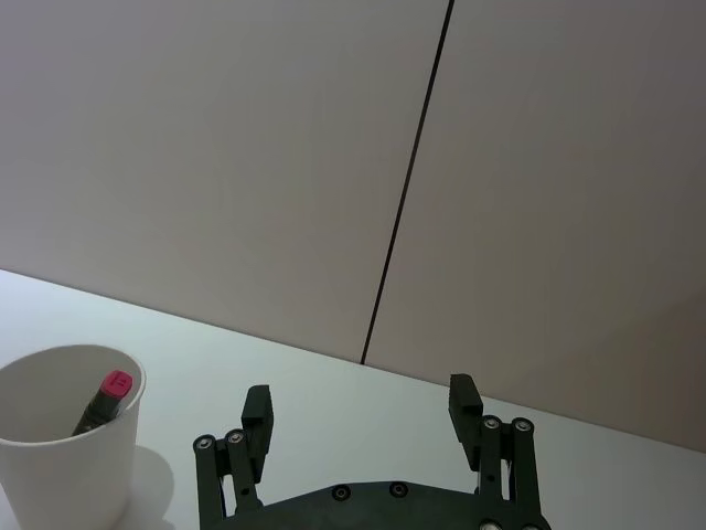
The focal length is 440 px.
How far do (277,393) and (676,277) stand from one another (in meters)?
0.416

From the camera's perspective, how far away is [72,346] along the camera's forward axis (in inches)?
11.65

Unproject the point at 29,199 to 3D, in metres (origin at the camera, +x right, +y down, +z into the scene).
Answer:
(-0.375, -0.077, 0.503)

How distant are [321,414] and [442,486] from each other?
0.439 feet

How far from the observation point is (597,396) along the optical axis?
1.622 ft

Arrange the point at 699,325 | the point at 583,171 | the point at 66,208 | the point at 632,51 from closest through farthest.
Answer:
1. the point at 632,51
2. the point at 583,171
3. the point at 699,325
4. the point at 66,208

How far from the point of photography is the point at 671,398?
478mm

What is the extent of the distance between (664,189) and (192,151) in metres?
0.457

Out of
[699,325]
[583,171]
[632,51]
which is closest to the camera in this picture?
[632,51]

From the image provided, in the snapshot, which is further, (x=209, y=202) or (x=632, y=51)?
(x=209, y=202)

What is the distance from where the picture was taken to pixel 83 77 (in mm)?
436

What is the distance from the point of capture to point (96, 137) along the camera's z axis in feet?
1.513

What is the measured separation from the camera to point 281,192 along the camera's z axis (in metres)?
0.456

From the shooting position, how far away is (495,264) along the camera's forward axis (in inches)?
17.74

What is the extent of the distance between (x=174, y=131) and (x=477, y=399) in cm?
41.6

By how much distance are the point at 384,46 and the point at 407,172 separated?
0.115m

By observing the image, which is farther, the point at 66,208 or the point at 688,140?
the point at 66,208

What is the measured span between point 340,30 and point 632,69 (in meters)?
0.249

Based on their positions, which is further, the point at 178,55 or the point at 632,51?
the point at 178,55

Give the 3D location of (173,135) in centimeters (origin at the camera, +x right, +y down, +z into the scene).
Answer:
(-18.3, -13.5, 44.8)

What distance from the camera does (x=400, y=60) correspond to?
38.8 cm

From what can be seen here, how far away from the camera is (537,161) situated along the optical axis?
40.2 cm

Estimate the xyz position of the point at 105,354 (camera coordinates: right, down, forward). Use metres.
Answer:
(-0.172, 0.063, 0.304)
